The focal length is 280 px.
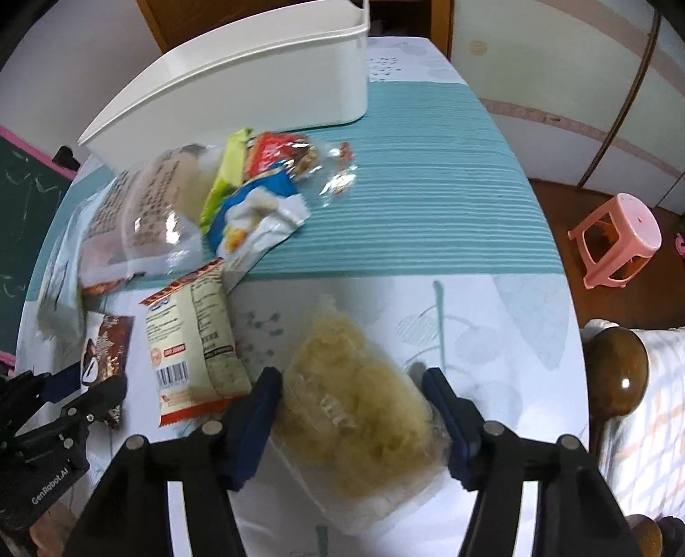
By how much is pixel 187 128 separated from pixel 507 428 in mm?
291

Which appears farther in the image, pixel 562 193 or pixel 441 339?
pixel 562 193

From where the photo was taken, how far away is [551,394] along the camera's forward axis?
106mm

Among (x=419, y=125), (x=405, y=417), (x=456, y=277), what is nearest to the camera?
(x=405, y=417)

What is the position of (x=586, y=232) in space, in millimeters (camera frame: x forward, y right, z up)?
(792, 968, 210)

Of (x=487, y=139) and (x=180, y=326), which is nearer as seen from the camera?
(x=180, y=326)

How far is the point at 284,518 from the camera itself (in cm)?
9.9

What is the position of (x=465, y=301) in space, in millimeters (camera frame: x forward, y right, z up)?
(134, 63, -11)

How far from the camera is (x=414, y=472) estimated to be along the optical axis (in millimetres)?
81

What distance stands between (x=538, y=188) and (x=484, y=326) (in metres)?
1.20

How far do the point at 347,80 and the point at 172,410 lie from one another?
0.24 metres

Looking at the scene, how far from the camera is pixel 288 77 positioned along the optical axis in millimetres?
159

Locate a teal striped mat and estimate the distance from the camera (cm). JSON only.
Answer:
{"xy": [420, 176], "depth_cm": 17.3}

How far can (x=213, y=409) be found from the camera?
0.12 m

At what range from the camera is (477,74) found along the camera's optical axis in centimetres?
60.6

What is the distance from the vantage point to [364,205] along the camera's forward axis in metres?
0.17

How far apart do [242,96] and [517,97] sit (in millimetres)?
919

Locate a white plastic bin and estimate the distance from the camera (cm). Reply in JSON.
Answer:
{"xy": [277, 80], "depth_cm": 16.1}

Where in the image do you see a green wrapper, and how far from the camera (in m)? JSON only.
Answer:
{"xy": [227, 171], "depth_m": 0.155}

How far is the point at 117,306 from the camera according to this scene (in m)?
0.17
